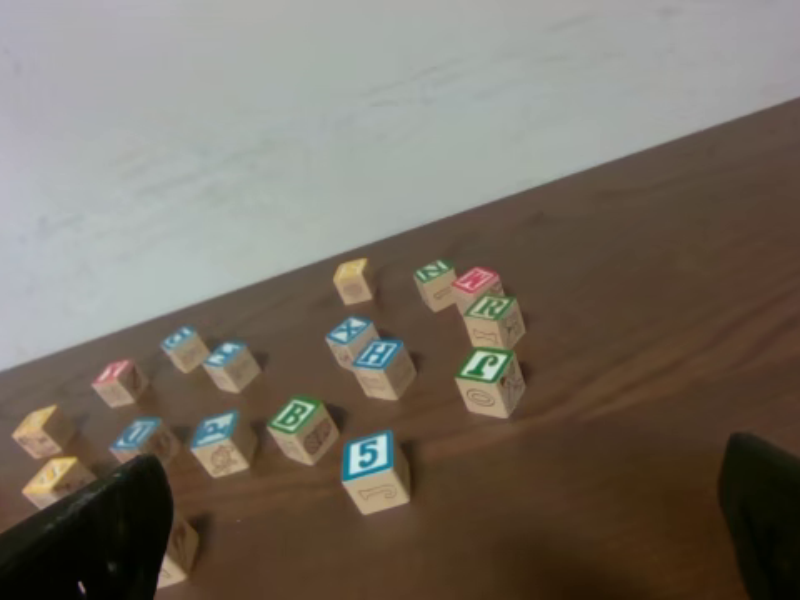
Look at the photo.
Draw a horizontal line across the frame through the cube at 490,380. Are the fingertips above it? No
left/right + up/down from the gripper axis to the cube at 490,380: Right 3.4cm, then down 10.8cm
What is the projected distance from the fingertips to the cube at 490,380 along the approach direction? Around 20.1cm
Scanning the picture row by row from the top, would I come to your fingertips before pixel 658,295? No
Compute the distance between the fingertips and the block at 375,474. Around 20.8cm
